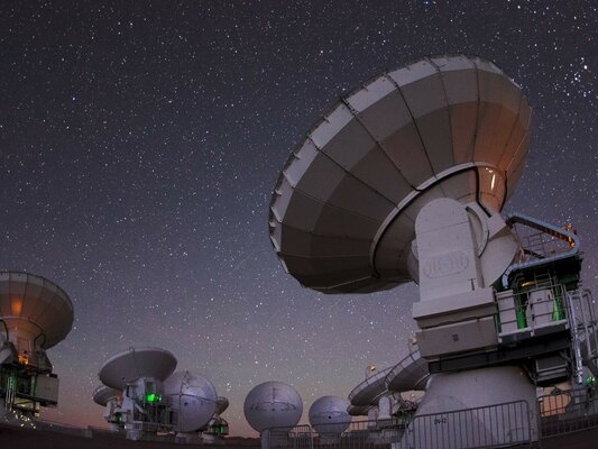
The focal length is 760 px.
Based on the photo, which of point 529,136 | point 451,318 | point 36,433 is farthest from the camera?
point 36,433

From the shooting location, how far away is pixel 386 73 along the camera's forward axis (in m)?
19.0

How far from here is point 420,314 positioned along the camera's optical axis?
1837 cm

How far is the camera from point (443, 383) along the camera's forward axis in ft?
61.2

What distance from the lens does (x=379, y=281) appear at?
2270cm

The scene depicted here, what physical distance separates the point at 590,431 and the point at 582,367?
80.1 inches

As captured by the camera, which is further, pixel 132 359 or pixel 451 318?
pixel 132 359

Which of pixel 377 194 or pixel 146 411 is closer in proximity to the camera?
pixel 377 194

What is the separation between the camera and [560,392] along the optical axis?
16097 mm

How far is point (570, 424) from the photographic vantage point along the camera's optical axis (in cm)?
1593

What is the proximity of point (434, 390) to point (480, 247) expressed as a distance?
3.70 meters

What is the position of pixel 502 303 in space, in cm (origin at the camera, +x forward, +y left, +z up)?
(1815, -486, -189)

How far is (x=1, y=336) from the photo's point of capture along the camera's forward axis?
34.2 m

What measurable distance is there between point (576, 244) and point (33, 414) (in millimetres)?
26635

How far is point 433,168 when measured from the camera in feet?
64.5

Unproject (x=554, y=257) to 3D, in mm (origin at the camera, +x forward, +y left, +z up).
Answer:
(18127, -6113, -790)

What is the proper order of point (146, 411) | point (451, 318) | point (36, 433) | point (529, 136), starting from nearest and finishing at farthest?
point (451, 318), point (529, 136), point (36, 433), point (146, 411)

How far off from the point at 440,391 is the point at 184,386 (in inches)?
949

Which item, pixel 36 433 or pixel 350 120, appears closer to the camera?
pixel 350 120

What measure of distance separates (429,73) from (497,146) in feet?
10.4

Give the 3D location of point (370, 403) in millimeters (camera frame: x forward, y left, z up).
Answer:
(43179, -4087, -10179)

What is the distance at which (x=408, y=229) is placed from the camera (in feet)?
66.4

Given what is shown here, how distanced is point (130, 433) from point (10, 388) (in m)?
6.06
